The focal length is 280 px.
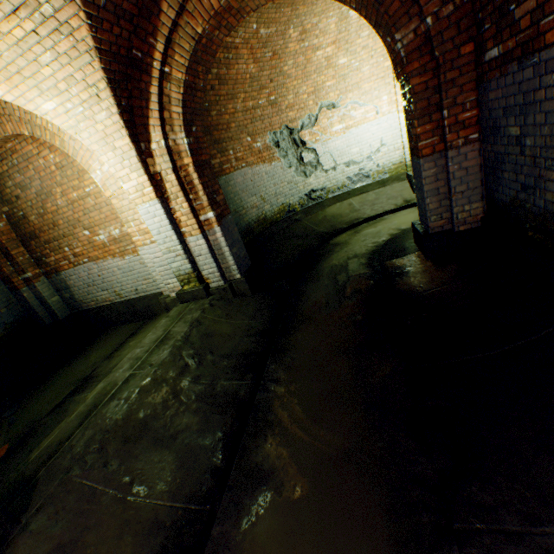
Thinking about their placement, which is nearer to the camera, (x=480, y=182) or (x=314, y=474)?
(x=314, y=474)

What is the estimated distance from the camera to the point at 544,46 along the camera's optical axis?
2.12 meters

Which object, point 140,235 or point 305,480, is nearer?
point 305,480

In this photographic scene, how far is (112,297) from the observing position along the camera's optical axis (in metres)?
6.51

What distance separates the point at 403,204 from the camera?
745cm

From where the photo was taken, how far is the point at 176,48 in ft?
12.2

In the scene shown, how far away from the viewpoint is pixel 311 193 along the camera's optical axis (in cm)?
846

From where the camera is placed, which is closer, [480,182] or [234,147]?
[480,182]

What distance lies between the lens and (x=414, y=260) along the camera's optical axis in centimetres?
444

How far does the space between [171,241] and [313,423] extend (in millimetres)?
3681

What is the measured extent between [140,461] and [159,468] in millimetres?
213

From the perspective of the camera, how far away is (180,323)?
4.50 metres

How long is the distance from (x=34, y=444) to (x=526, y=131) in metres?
6.42

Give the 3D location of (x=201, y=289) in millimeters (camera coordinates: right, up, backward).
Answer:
(-1374, -228, -5023)

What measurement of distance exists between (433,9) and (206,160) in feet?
11.7

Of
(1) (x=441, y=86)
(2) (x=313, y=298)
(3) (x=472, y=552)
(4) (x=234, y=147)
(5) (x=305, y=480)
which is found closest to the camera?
(3) (x=472, y=552)

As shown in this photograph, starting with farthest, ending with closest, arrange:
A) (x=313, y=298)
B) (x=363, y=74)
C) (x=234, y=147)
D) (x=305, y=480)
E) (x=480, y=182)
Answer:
(x=363, y=74)
(x=234, y=147)
(x=313, y=298)
(x=480, y=182)
(x=305, y=480)

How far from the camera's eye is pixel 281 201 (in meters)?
8.03

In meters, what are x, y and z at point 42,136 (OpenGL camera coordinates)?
(-3.98, 2.39, -4.71)

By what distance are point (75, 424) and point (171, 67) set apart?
183 inches

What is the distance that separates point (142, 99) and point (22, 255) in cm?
497

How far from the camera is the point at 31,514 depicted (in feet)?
7.15

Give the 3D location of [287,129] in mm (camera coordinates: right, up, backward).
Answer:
(299, 4073, -7645)
